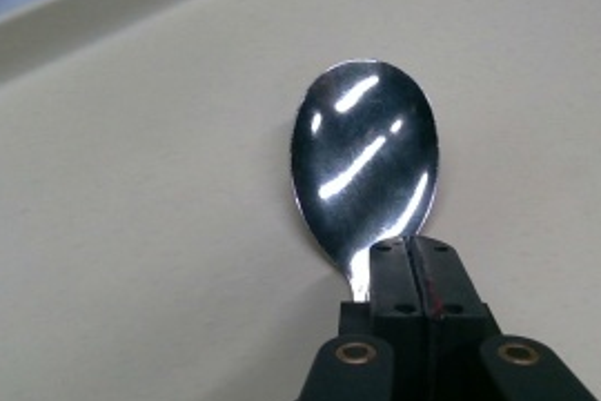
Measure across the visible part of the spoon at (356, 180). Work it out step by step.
Physical size ≈ 3.0 cm
Edge pixels: (292, 180), (435, 180)
Size in pixels = 435 - 292 = 143 px
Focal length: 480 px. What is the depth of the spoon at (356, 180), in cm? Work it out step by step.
Distance = focal length * physical size / size in pixels = 480 * 3.0 / 143 = 10.1 cm
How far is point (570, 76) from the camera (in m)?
0.148
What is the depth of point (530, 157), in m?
0.135
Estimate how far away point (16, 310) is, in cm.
10.6
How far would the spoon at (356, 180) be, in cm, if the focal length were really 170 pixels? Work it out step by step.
Distance = focal length * physical size / size in pixels = 170 * 3.0 / 143 = 3.6 cm
